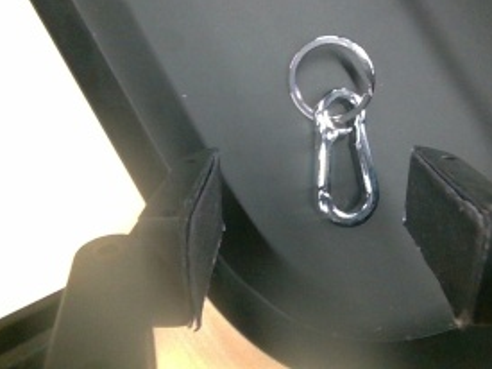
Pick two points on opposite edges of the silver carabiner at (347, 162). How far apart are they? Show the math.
Physical size ≈ 5.0 cm
Opposite edges: (347, 90), (347, 224)
Apparent size = 224 - 90 = 134 px
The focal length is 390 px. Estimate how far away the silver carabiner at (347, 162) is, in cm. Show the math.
Depth = focal length · physical size / apparent size = 390 · 5.0 / 134 = 14.6 cm
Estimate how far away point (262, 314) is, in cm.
14.5
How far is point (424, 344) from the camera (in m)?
0.147
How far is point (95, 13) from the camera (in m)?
0.143
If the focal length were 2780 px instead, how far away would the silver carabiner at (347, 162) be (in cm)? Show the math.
Depth = focal length · physical size / apparent size = 2780 · 5.0 / 134 = 103.7 cm
